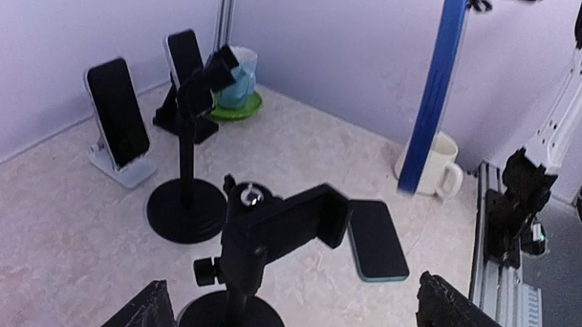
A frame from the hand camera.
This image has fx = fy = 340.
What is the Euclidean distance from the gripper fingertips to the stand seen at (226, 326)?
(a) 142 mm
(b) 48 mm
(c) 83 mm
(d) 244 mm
(d) 244 mm
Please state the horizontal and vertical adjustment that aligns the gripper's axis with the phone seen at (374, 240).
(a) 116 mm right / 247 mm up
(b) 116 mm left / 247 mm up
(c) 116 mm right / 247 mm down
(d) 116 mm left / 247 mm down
(c) 116 mm right / 247 mm down
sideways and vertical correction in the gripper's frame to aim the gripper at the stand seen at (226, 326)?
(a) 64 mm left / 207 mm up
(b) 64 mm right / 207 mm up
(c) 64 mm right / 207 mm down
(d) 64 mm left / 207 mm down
(d) 64 mm left / 207 mm down
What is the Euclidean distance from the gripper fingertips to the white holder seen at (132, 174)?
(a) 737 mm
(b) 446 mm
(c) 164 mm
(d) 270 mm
(b) 446 mm
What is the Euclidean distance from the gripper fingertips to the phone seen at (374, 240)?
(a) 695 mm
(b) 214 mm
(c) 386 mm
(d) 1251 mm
(c) 386 mm
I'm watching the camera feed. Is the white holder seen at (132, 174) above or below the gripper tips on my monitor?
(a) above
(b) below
(a) above
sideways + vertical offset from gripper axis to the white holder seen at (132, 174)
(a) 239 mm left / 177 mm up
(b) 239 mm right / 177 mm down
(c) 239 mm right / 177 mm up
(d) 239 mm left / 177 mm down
(d) 239 mm left / 177 mm down
